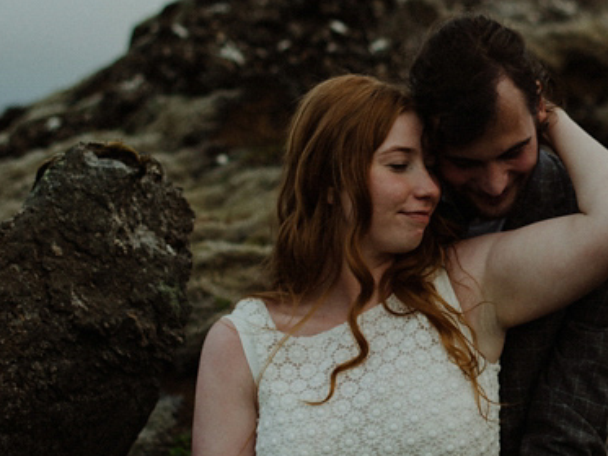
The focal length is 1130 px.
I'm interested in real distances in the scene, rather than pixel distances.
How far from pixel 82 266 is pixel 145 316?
325 millimetres

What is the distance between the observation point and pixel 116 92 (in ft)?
36.3

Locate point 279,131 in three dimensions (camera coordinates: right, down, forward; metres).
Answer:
(-0.20, -0.85, 9.89)

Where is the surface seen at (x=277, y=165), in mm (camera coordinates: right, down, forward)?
(-205, -518, 9324)

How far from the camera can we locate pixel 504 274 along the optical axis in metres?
3.72

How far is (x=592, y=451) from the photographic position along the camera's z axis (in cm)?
380

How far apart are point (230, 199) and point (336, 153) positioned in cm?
518

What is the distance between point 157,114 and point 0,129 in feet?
9.47

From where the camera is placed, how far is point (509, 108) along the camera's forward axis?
3.74 meters

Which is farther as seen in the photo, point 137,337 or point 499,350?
point 137,337

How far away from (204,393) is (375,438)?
60cm

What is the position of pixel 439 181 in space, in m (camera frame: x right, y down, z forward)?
(0.48, -0.17, 3.99)

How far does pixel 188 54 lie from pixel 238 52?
53 centimetres

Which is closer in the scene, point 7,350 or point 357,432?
point 357,432

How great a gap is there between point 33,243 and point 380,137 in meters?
1.54

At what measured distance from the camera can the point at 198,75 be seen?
34.1 ft

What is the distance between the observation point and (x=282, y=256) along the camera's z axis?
3.89 m

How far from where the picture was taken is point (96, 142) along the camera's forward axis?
4.62m

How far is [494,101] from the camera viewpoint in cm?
369

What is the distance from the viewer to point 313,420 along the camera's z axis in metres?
3.55
